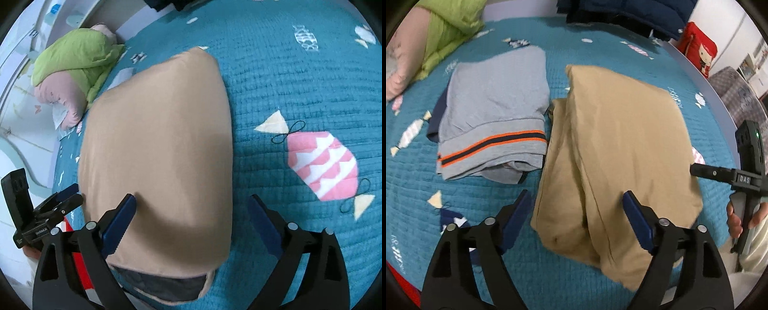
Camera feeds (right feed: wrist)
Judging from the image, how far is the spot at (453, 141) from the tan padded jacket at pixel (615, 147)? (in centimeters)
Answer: 22.5 cm
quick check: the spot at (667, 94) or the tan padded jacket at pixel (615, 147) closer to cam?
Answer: the tan padded jacket at pixel (615, 147)
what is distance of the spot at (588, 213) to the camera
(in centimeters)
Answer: 11.6 cm
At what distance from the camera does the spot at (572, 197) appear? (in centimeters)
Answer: 12.4 cm
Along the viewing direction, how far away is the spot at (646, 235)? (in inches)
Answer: 2.6 in
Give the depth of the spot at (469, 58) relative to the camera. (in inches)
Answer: 11.7 in
